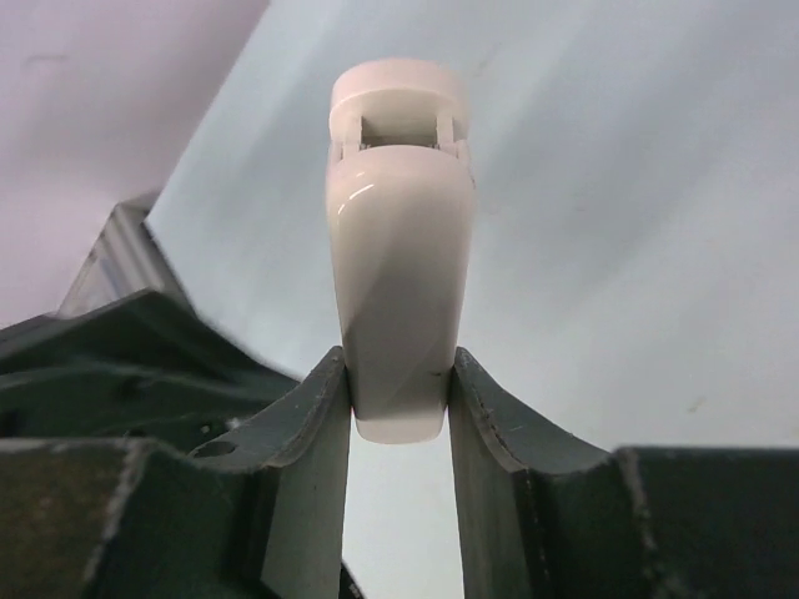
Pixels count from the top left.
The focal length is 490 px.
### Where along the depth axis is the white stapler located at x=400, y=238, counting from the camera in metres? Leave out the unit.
0.095

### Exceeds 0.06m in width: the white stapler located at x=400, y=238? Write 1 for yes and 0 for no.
0

